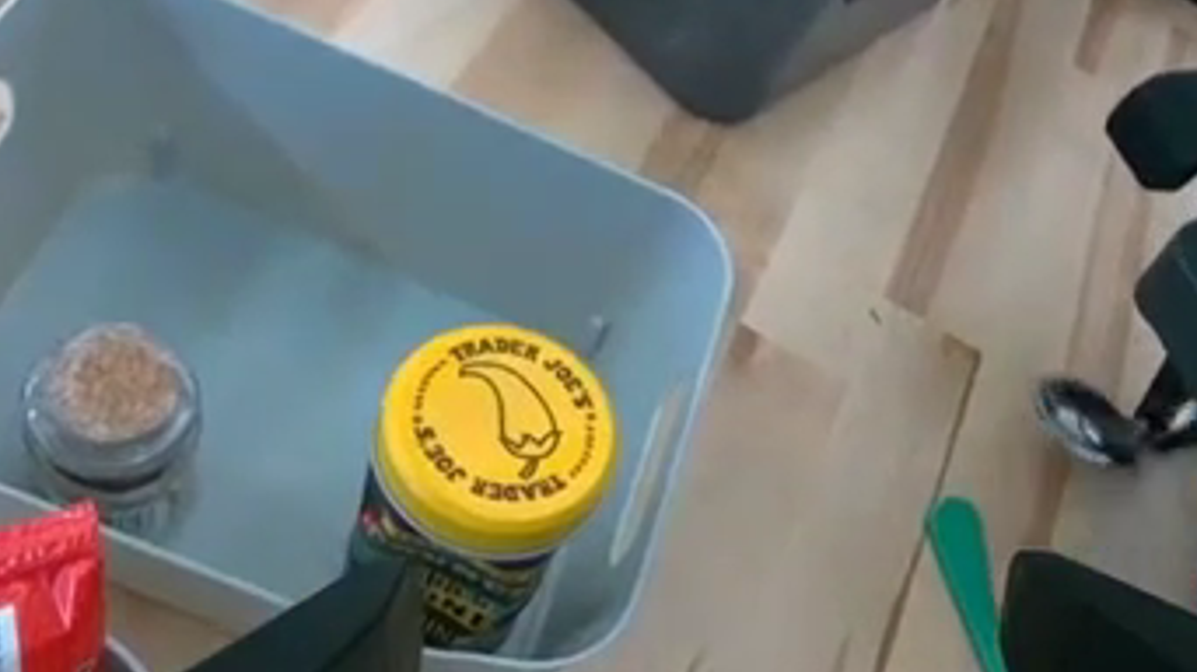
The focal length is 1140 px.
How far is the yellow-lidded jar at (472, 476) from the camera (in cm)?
22.3
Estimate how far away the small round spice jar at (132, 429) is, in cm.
25.1
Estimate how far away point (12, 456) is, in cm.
30.3
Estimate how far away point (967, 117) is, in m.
0.484
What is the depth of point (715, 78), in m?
0.419
